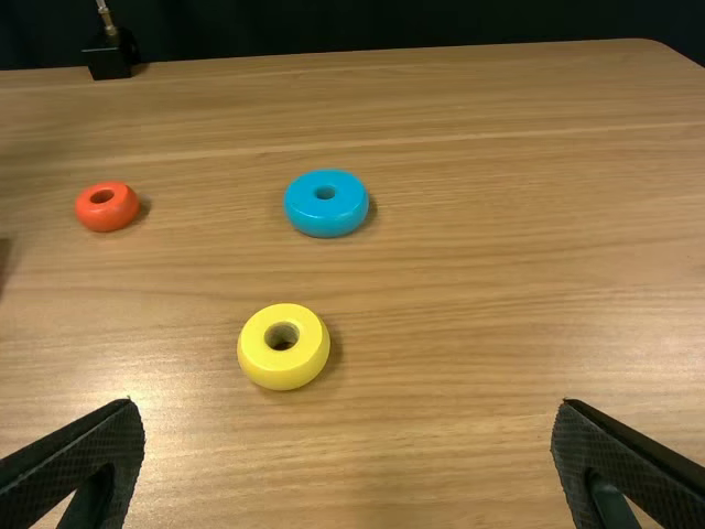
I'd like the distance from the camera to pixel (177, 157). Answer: Roughly 0.388 metres from the viewpoint.
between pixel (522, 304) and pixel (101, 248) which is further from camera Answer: The farther one is pixel (101, 248).
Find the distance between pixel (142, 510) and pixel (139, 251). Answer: I get 0.175 metres.
